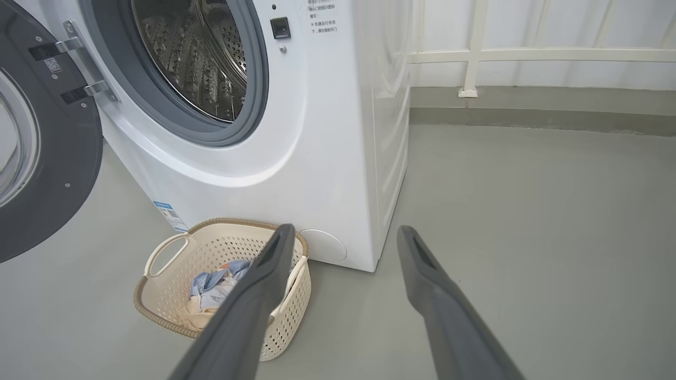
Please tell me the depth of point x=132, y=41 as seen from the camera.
~42.9 centimetres
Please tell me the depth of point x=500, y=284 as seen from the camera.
~48.1 centimetres
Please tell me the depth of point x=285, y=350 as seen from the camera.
~44.6 centimetres
